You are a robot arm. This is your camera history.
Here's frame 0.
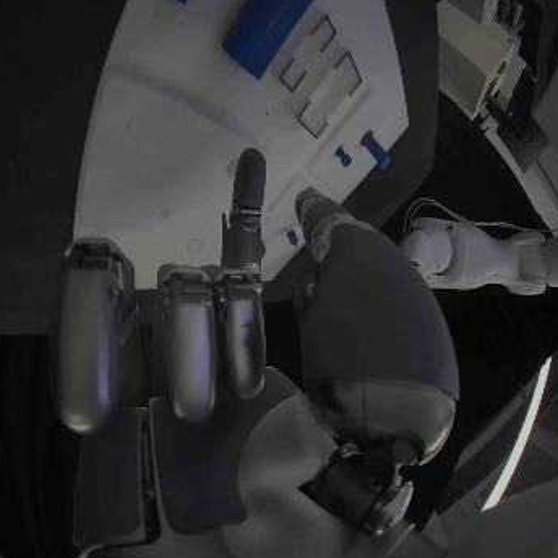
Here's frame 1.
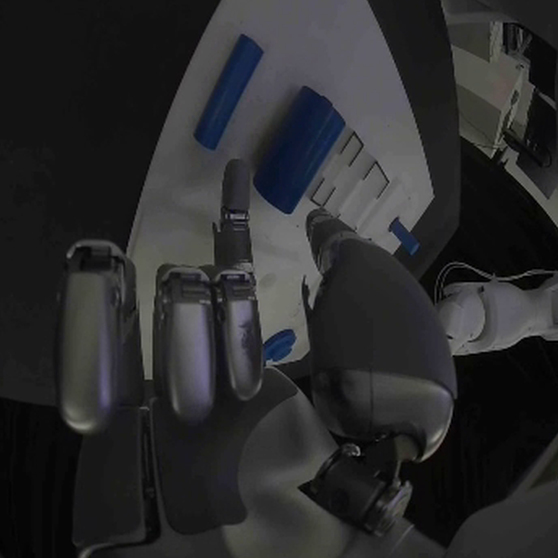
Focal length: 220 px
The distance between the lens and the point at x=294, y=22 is 8.6 centimeters.
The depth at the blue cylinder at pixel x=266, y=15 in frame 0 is 8.5 centimeters.
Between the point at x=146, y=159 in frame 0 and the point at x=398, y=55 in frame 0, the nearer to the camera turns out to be the point at x=146, y=159 in frame 0.
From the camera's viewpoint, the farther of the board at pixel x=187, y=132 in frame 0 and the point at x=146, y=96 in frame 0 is the board at pixel x=187, y=132 in frame 0.
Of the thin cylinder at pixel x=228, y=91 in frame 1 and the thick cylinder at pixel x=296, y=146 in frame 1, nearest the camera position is the thin cylinder.
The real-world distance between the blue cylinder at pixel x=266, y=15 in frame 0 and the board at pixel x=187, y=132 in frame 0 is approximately 8.4 centimeters.
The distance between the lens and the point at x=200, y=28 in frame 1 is 7.1 centimeters.
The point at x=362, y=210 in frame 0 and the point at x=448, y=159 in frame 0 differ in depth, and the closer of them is the point at x=362, y=210 in frame 0.
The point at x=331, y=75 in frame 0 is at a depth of 14.9 centimeters.
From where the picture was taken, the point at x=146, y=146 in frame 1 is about 9.6 centimeters away.
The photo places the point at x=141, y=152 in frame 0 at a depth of 12.2 centimeters.
